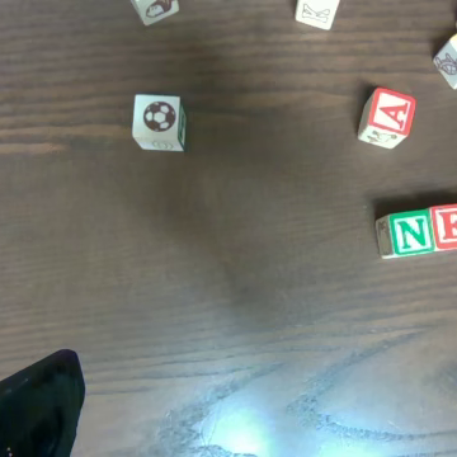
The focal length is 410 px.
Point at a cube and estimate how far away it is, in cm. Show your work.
Pixel: (158, 127)
Endpoints: (133, 123), (185, 123)
Size in pixels = 185 - 133 = 52 px
Actual size ≈ 3.4 cm
Distance from the camera = focal length × actual size / size in pixels = 410 × 3.4 / 52 = 26.8 cm
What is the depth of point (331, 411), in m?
0.295
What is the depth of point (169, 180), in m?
0.305
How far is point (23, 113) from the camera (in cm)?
30.2
